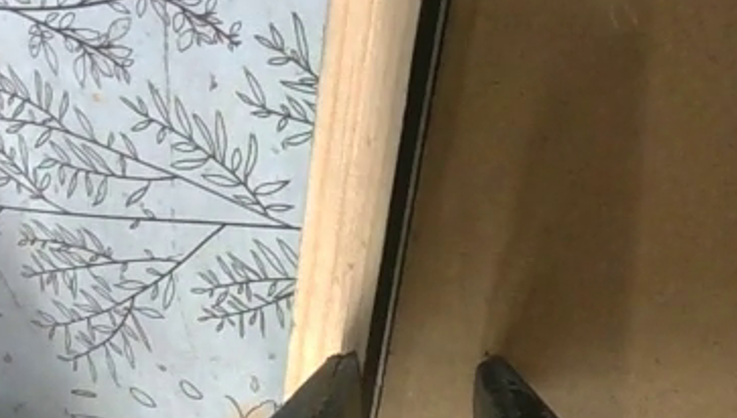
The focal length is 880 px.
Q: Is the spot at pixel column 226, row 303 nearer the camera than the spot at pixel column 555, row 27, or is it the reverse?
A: The spot at pixel column 555, row 27
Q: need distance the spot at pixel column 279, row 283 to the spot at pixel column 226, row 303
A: 15 mm
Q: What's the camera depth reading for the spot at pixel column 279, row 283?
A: 178 mm
